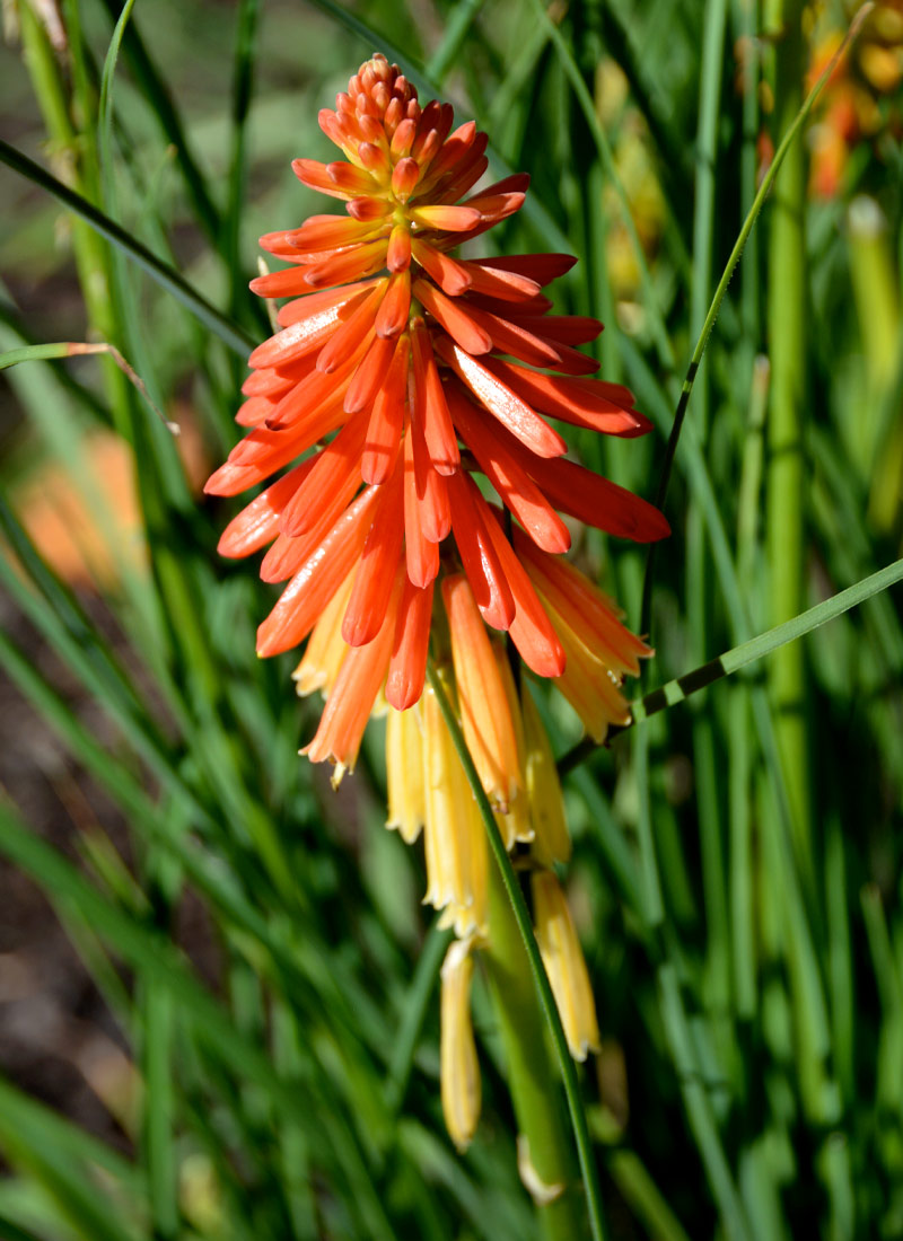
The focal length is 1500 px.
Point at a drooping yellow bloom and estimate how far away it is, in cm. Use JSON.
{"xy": [452, 828], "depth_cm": 21.8}
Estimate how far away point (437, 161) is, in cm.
19.8
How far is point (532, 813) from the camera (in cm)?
22.2
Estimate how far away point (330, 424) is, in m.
0.208
